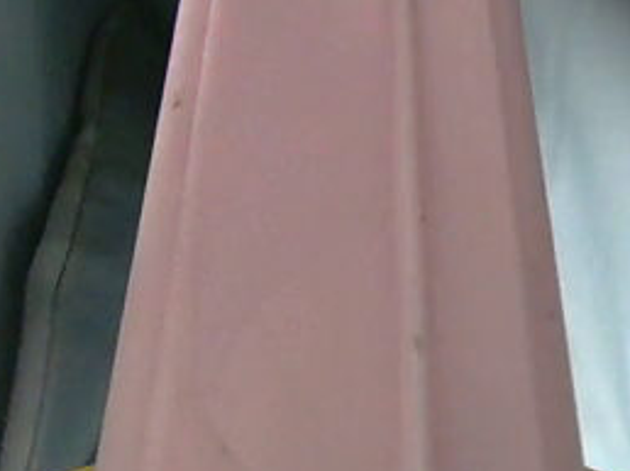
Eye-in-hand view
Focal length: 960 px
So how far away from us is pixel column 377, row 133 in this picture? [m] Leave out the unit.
0.070
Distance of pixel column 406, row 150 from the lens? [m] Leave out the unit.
0.069
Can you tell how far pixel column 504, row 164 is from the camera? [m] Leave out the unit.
0.069
